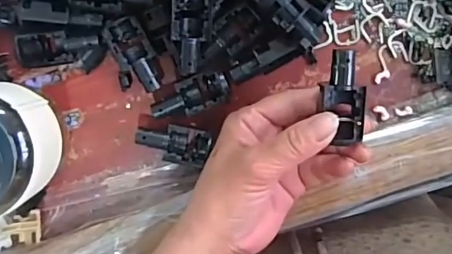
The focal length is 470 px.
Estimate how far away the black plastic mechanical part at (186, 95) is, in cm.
31.6
